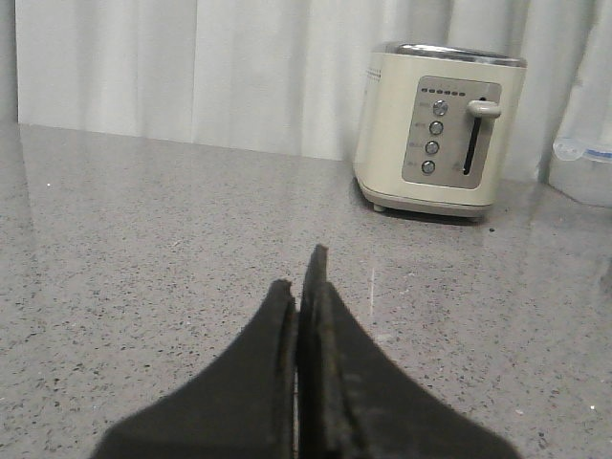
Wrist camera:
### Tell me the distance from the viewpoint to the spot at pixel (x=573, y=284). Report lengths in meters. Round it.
It's 0.40 m away.

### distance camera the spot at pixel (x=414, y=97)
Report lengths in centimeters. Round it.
I'd say 47 cm.

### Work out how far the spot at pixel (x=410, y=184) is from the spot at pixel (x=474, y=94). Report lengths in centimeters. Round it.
Around 11 cm.

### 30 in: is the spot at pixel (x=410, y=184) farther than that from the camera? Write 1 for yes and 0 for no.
0

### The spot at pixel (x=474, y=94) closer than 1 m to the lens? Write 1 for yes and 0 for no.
1

